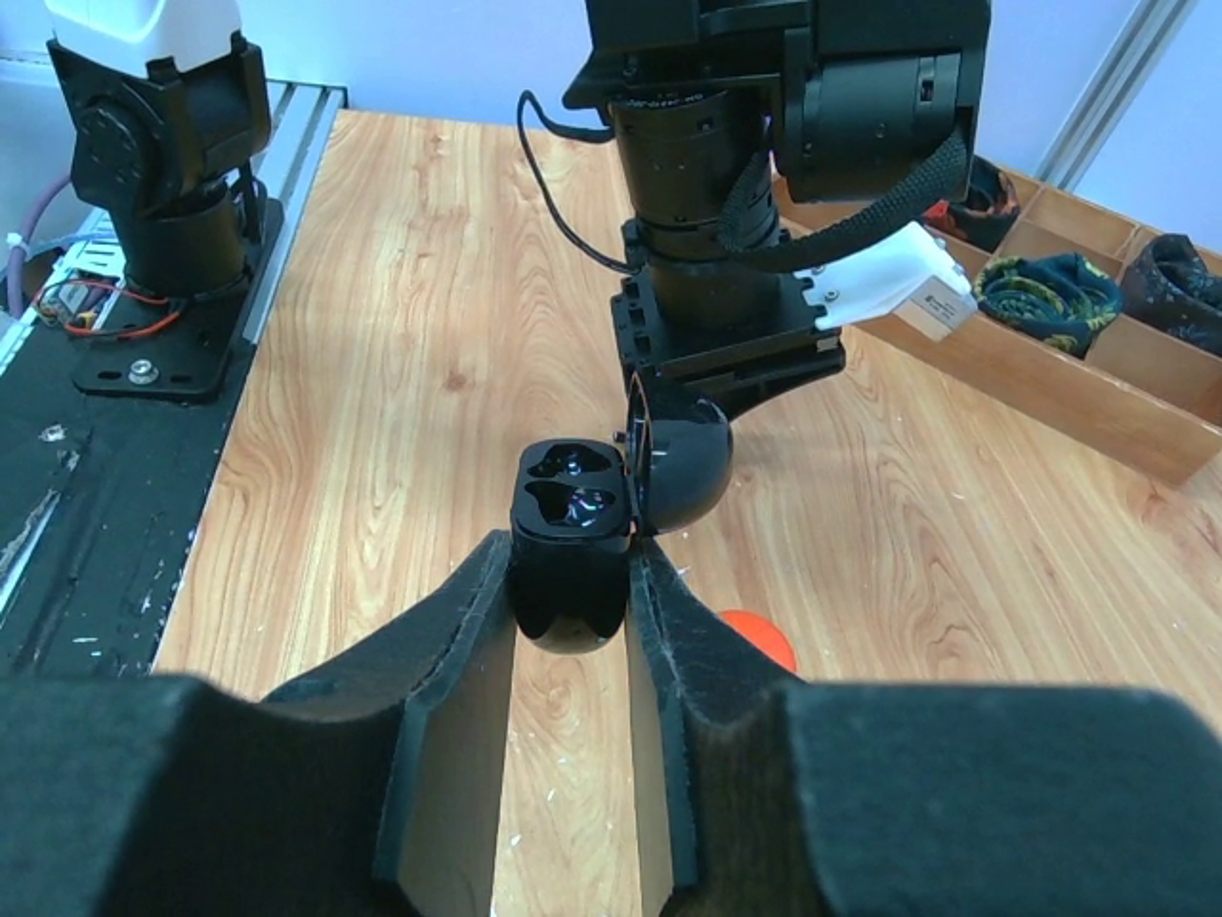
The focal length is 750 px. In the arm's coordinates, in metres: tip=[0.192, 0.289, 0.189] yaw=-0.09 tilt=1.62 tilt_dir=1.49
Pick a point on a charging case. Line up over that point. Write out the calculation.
Charging case: pixel (575, 575)
Going straight down, the gripper lands at: (573, 551)
Gap right in the picture ~ -0.002 m
Gap up in the picture ~ -0.018 m
Picture right, in the arm's axes = (cos(yaw), sin(yaw)) = (cos(-0.09), sin(-0.09)) = (0.996, -0.090)
Picture up, in the arm's axes = (-sin(yaw), cos(yaw)) = (0.090, 0.996)
Move = gap right * picture right + gap up * picture up = -0.002 * (0.996, -0.090) + (-0.018) * (0.090, 0.996) = (-0.004, -0.018) m
Target = tip + move = (0.192, 0.289) + (-0.004, -0.018) = (0.188, 0.271) m
Distance to move = sqrt((-0.004)**2 + (-0.018)**2) = 0.018 m
Lined up before moving (within 0.02 m)? 0.018 < 0.02, so yes
